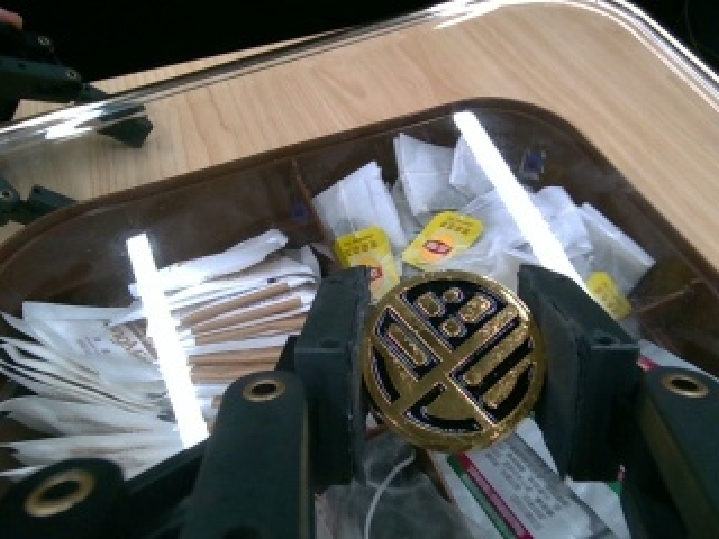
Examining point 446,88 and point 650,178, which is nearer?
point 650,178

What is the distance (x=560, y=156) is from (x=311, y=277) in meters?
0.133

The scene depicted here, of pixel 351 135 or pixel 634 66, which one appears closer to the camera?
pixel 351 135

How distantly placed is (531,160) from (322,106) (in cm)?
15.6

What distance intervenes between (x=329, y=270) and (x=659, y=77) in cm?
30.9

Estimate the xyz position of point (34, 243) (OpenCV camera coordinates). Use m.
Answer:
(-0.124, -0.010, 0.198)

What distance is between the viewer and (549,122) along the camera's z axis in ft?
0.749

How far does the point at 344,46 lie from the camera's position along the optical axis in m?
0.380

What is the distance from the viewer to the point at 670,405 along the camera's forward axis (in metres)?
0.060

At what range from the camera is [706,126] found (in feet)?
1.033

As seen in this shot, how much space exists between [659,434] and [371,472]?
0.102 metres

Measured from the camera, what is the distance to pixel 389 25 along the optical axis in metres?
0.395

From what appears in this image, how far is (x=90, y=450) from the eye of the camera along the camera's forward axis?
0.511 feet

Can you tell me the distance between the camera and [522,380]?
0.267ft

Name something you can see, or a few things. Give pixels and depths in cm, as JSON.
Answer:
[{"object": "round gold-and-black disc", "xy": [454, 362], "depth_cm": 8.4}]

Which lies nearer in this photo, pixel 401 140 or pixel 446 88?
pixel 401 140

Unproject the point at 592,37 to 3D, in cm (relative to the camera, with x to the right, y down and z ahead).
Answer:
(19.0, -19.0, 38.2)

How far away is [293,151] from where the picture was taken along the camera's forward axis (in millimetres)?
220
